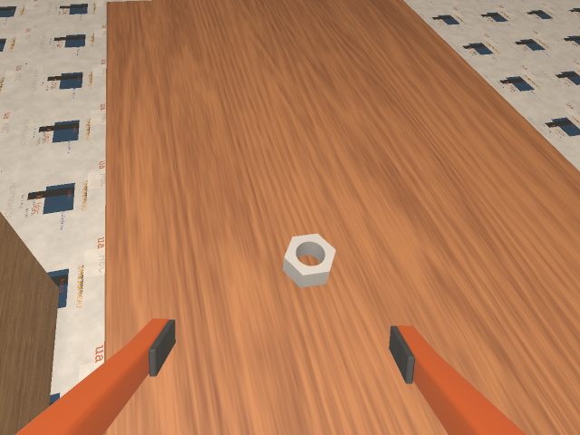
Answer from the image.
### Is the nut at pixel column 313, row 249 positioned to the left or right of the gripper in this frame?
right

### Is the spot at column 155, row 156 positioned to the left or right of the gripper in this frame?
left

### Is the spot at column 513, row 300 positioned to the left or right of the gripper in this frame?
right

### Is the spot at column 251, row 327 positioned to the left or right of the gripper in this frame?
left

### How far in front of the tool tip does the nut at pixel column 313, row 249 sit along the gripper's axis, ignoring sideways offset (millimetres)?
190

